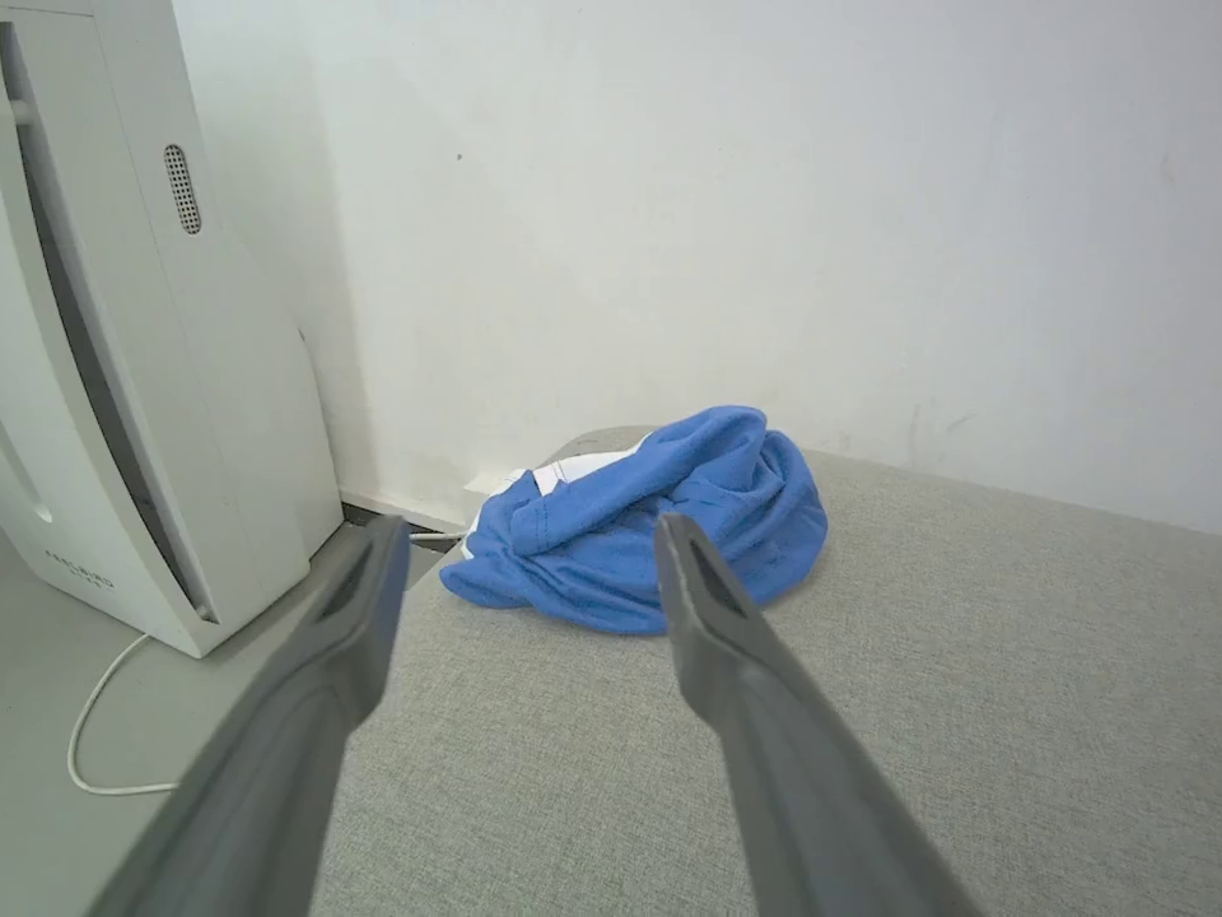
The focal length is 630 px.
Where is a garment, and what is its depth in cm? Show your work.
Location: (560, 543)
Edge pixels: (467, 599), (811, 479)
Apparent span = sqrt((811 - 467)^2 + (599 - 479)^2) = 364 px
Actual span ≈ 19.7 cm
Distance from the camera = focal length * actual span / apparent span = 630 * 19.7 / 364 = 34.1 cm
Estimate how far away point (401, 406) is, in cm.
93.3
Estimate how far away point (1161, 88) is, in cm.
43.0
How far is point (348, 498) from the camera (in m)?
1.099
